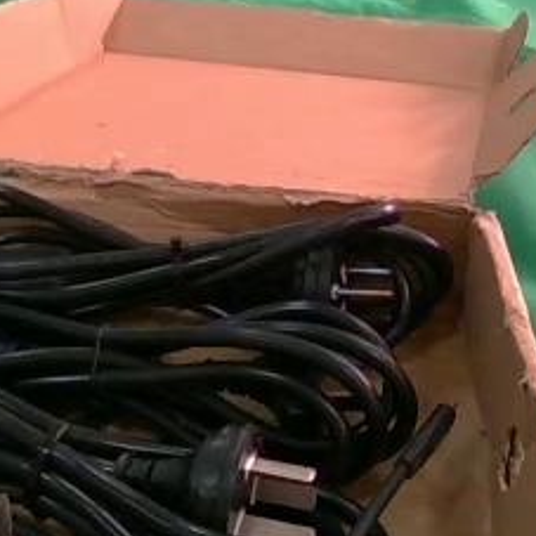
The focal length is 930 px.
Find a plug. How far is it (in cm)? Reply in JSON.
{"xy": [220, 480], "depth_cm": 24.8}
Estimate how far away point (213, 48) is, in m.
0.533
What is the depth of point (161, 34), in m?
0.544
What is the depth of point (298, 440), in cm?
28.5
